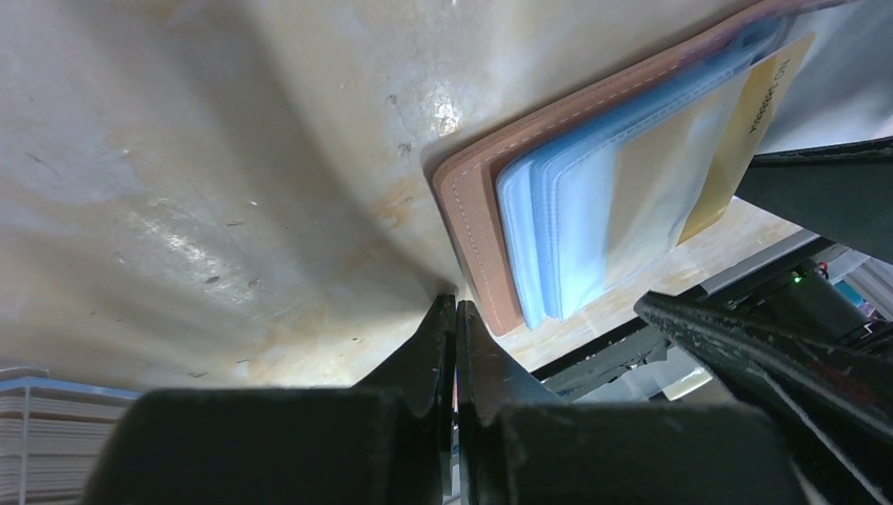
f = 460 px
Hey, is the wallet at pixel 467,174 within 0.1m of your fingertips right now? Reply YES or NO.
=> YES
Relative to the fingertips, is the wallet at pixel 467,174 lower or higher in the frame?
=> higher
